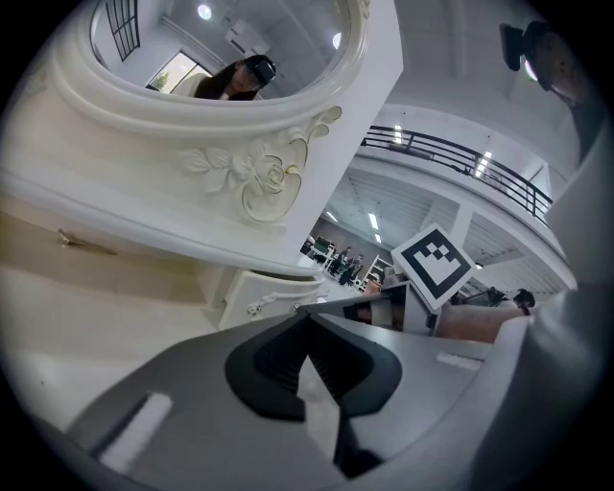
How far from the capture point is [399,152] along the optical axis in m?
2.105

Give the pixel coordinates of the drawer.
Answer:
[260, 293]

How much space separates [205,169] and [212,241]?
13.0 centimetres

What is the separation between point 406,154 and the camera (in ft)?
6.701

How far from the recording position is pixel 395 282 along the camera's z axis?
12.9 centimetres

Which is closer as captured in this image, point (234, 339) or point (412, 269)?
point (234, 339)

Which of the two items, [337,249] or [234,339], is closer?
[234,339]

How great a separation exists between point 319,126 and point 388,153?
281.2cm

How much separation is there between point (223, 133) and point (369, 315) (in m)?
0.275

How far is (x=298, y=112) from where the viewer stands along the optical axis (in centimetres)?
19.6

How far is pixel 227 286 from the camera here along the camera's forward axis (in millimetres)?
154

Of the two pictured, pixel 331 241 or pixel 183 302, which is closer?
pixel 183 302

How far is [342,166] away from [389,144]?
3.220m

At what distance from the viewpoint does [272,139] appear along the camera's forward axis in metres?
0.205

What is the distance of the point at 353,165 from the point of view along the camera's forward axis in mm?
2567

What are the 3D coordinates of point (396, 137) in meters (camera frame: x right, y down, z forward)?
(1.957, -2.331, 2.426)

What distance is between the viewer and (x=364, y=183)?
10.237 ft

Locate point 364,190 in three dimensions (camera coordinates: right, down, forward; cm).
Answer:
(145.2, -137.3, 340.7)
